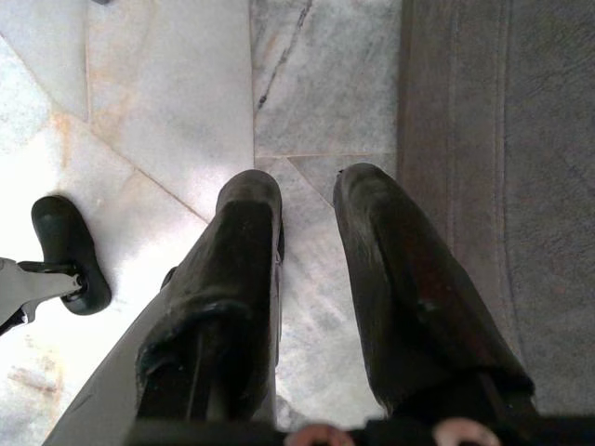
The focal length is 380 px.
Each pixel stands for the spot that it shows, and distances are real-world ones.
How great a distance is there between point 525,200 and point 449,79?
117mm

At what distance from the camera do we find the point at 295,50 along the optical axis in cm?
61.4

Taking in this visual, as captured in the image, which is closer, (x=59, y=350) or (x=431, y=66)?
(x=431, y=66)

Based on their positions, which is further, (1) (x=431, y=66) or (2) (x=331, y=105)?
(2) (x=331, y=105)

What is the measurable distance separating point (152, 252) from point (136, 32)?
13.85 inches

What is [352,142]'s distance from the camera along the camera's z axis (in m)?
0.631

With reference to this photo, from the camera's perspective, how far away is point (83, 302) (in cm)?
61.2

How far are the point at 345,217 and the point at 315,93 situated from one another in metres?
0.563

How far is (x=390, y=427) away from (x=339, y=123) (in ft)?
1.971

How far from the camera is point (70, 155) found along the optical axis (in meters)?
0.609

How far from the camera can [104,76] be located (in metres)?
0.599

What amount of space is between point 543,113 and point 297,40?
0.469 meters

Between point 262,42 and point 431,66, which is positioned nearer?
point 431,66

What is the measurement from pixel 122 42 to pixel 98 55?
4.3 centimetres

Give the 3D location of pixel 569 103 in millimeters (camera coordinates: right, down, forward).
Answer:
(160, -67, 218)

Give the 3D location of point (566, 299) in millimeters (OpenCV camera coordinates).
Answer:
(171, 50, 235)

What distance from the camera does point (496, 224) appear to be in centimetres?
26.9

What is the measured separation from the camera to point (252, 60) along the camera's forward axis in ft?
2.006

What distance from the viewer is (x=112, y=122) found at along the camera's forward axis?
60.7 centimetres

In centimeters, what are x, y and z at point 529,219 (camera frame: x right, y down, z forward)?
(15.5, 0.0, 24.7)

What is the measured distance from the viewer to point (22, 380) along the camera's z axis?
0.656 metres
